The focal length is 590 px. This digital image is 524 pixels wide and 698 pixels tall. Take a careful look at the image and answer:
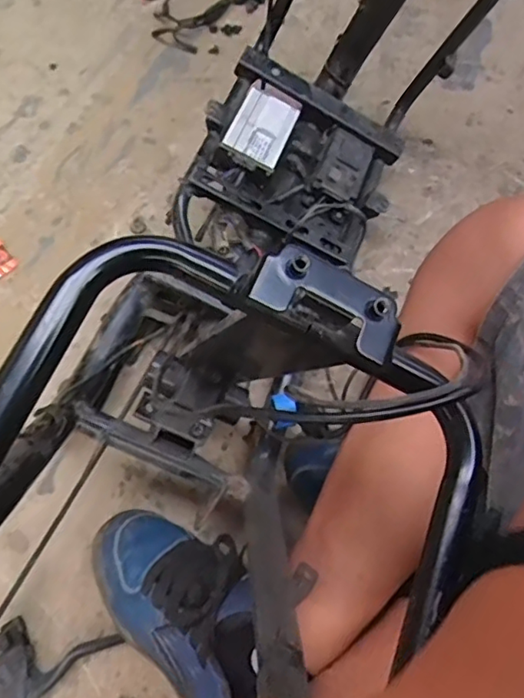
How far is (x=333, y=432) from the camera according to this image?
1.648 ft

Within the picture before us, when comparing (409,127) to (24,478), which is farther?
(409,127)

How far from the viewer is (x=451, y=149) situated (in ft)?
2.625

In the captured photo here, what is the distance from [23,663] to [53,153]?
60.2 cm

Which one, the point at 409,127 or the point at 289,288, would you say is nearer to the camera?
the point at 289,288

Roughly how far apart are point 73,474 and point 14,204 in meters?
0.363

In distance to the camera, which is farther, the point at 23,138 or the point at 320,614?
the point at 23,138

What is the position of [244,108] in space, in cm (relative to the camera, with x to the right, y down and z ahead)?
(-2.1, -28.9, 67.9)

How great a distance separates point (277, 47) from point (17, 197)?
0.437 meters

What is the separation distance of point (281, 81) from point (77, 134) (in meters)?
0.312

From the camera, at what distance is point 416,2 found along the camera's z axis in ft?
2.797

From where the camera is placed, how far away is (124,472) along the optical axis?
664mm

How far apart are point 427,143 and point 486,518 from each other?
2.171 ft

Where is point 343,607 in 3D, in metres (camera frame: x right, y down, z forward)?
(0.063, 0.196, 0.469)

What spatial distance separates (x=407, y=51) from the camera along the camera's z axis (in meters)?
0.862

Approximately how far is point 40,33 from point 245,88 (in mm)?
401

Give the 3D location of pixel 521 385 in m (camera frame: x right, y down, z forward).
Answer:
(0.166, 0.023, 0.368)

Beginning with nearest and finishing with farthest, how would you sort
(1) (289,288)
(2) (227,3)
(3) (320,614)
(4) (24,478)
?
(1) (289,288) < (4) (24,478) < (3) (320,614) < (2) (227,3)

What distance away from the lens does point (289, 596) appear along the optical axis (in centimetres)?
45.3

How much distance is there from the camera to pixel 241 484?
57.0 centimetres

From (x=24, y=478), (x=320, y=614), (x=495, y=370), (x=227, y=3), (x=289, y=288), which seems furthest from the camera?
(x=227, y=3)

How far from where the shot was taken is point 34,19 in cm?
87.7

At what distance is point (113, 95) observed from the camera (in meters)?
0.825
